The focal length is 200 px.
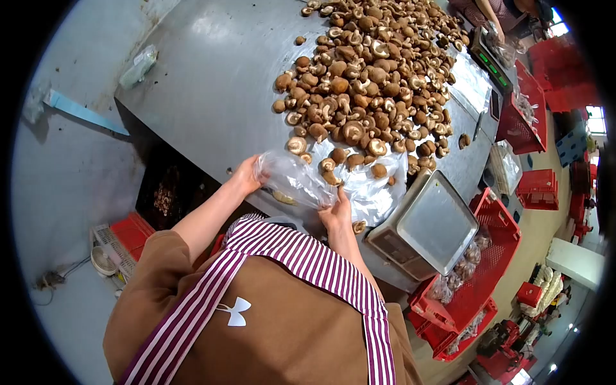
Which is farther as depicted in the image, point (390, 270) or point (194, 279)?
point (390, 270)

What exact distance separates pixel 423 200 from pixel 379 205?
14.5cm

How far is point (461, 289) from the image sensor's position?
3.583ft

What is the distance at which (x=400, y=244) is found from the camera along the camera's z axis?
1.901 ft

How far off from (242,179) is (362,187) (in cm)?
34.6

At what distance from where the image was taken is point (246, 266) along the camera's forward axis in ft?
0.750

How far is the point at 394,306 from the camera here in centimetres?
37.4

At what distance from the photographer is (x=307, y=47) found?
56.0 centimetres

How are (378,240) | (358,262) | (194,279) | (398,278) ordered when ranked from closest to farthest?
(194,279) < (358,262) < (378,240) < (398,278)

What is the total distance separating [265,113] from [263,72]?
0.528ft

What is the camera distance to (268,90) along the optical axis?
22.90 inches

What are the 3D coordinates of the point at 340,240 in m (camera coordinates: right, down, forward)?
(0.068, 0.118, 0.471)

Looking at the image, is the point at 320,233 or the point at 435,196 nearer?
the point at 435,196

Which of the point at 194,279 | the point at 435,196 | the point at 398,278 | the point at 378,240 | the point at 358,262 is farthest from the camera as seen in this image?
the point at 398,278

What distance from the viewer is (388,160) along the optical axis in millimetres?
581

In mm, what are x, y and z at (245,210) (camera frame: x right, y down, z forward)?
(-255, 69, 712)

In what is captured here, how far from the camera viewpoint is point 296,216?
24.89 inches

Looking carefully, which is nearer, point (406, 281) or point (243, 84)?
point (243, 84)

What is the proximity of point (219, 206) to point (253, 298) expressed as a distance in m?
0.283

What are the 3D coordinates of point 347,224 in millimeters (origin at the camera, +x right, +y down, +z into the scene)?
(87, 82, 484)

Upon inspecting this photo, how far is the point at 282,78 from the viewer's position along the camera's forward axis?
54.0 cm

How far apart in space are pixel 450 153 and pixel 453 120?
14.9cm

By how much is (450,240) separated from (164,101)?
3.889 ft
